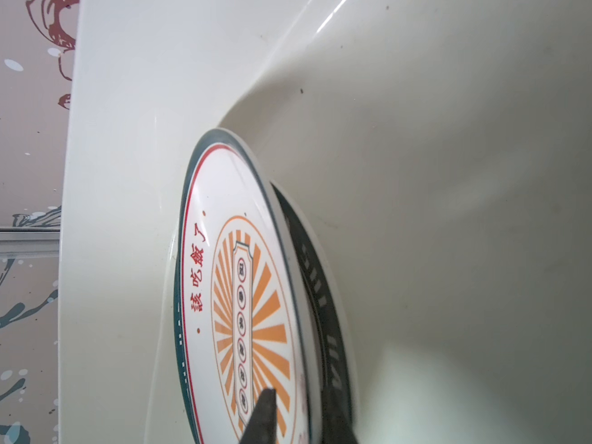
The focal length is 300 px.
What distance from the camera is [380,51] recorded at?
106 millimetres

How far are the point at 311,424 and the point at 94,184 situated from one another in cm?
19.2

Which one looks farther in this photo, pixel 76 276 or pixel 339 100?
pixel 76 276

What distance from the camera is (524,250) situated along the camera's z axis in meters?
0.077

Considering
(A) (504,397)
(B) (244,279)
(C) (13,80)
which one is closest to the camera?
(A) (504,397)

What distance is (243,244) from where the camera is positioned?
0.477ft

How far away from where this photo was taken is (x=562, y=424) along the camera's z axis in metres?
0.072

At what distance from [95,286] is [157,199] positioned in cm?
8.2

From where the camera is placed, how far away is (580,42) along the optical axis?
0.221ft

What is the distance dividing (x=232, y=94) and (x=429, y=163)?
0.345ft

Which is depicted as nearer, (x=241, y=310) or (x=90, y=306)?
(x=241, y=310)

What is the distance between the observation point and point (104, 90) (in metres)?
0.148

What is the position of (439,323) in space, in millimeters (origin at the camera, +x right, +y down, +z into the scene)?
(45, 30, 95)

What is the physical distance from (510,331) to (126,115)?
185mm

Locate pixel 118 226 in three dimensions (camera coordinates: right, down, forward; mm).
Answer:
(-129, 4, 222)

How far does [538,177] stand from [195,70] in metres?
0.137

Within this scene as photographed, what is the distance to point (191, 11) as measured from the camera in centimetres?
12.0

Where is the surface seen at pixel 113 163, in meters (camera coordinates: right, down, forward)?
(-0.111, -0.033, 0.185)

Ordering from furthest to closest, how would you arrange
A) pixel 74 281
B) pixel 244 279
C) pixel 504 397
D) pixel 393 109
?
pixel 74 281 → pixel 244 279 → pixel 393 109 → pixel 504 397

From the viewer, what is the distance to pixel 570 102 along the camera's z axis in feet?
0.226

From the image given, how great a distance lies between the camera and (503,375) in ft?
0.266

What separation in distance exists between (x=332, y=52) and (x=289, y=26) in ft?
0.067

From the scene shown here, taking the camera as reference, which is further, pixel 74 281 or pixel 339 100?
pixel 74 281
